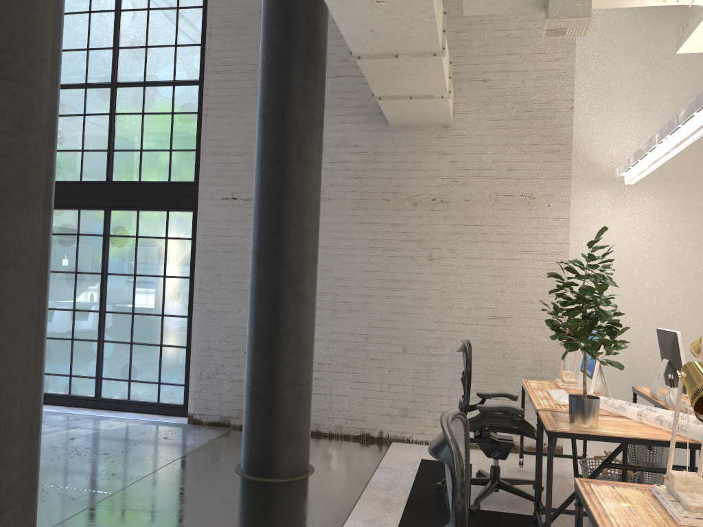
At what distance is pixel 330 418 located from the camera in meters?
5.86

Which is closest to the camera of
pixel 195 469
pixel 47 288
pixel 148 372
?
pixel 47 288

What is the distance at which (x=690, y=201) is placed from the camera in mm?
5276

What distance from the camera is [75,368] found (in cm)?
681

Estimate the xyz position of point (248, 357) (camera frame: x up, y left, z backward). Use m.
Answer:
(-0.65, 0.79, -4.65)

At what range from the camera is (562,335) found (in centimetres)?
317

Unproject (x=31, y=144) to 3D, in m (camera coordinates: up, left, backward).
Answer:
(0.36, 0.90, -1.71)

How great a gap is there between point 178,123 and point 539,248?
4031 millimetres

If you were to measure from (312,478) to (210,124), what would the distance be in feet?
12.0

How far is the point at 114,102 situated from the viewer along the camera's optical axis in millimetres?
6803

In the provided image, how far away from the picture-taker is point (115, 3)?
684cm

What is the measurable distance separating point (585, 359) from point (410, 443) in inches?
108

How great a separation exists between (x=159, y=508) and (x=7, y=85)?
2.96m

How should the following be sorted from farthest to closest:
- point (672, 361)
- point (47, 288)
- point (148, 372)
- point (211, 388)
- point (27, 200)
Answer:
point (148, 372)
point (211, 388)
point (672, 361)
point (47, 288)
point (27, 200)

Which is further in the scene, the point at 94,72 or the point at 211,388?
the point at 94,72

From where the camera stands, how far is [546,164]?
5.54 meters

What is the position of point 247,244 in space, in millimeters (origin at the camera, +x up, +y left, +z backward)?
(283, 1042, -6100)

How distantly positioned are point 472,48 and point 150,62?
139 inches

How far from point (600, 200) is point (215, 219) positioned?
12.1 ft

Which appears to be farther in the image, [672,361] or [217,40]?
[217,40]

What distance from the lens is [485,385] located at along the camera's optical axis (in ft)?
18.3

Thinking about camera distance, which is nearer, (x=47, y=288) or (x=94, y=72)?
(x=47, y=288)

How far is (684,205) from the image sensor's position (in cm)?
529
